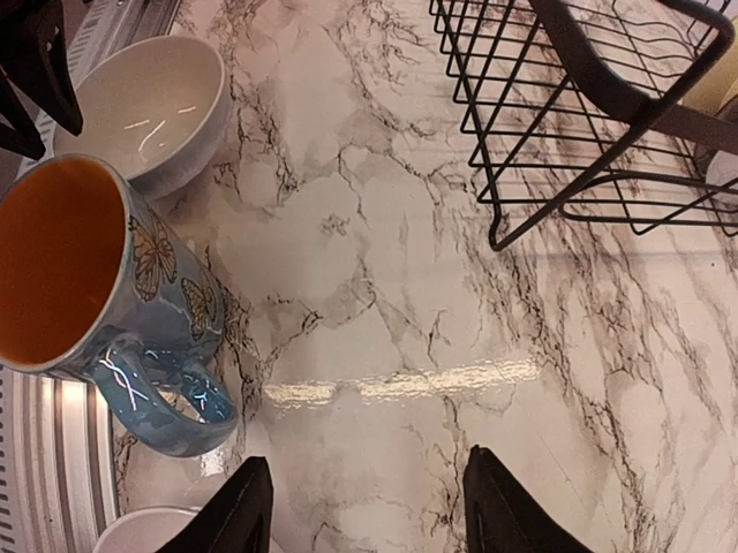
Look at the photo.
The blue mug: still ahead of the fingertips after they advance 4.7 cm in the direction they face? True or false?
false
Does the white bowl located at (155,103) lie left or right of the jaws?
The white bowl located at (155,103)? left.
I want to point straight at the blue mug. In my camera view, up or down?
That's a move up.
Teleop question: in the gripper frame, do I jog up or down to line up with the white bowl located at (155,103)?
It's up.
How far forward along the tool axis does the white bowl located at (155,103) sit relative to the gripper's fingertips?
Approx. 21.0 cm.
